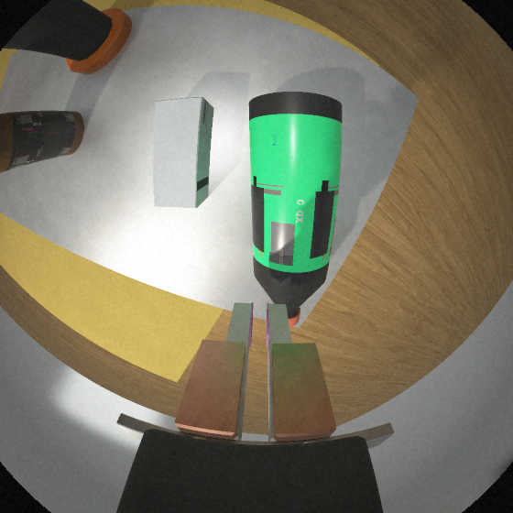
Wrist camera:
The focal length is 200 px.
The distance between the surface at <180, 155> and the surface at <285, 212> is 3.5 in.
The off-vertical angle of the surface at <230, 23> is 90 degrees.
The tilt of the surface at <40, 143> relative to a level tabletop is 90 degrees.
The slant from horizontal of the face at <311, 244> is 12 degrees.
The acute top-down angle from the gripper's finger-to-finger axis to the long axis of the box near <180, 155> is 85 degrees.
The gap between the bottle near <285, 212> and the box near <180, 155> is 1.3 in.
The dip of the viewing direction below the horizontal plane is 61 degrees.
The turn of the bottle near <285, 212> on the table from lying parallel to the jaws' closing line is 88 degrees.
